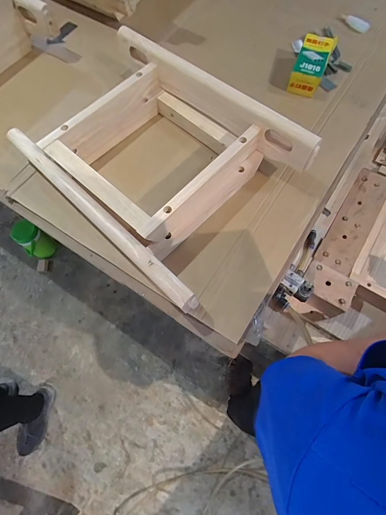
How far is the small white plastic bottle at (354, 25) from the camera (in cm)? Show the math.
Edge pixels: (342, 17), (369, 28)
Physical size ≈ 7.5 cm
Size in pixels = √((369 - 342)² + (28 - 17)²) = 29 px
Focal length ≈ 290 px
Depth = focal length · physical size / size in pixels = 290 · 7.5 / 29 = 75.0 cm
